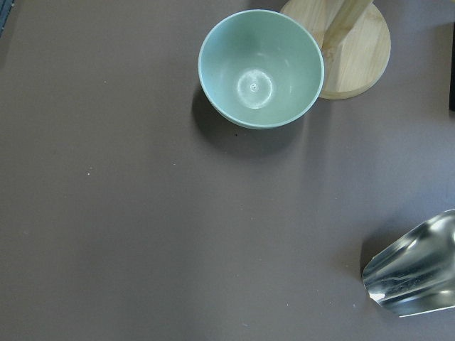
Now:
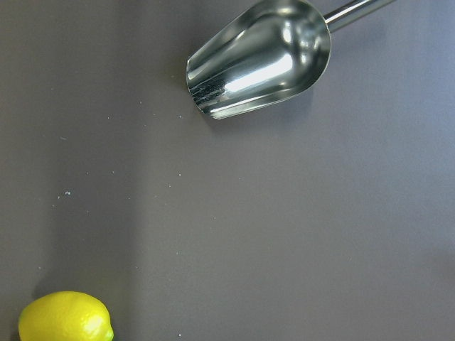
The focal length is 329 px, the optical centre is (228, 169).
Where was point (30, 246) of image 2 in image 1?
out of view
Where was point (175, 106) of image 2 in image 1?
[349, 295]
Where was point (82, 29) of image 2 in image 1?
[268, 221]
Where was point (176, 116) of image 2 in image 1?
[350, 305]
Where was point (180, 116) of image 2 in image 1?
[354, 305]
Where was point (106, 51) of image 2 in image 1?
[288, 241]
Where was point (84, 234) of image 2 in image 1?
out of view
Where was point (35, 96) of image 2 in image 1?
[222, 282]
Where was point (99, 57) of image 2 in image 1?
[282, 247]
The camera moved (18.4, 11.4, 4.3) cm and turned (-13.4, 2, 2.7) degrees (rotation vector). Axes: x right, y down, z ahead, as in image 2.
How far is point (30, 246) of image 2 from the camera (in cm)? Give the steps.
Same point in image 1: out of view, so can't triangulate
Depth by eye: about 35.0 cm
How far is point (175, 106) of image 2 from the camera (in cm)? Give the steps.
Same point in image 1: (349, 295)
Lens distortion: small
With the camera's turn undone = (349, 295) rotated by (13.4, -2, -2.7) degrees = (333, 207)
Parallax in x = 333 - 175 = 158 px
Pixels from centre = 333 - 228 = 105 px
Depth = (focal length * move right - pixels from centre * move ahead) / parallax = (329 * 18.4 - 105 * 4.3) / 158 = (6053.6 - 451.5) / 158 = 5602.1 / 158 = 35.5 cm
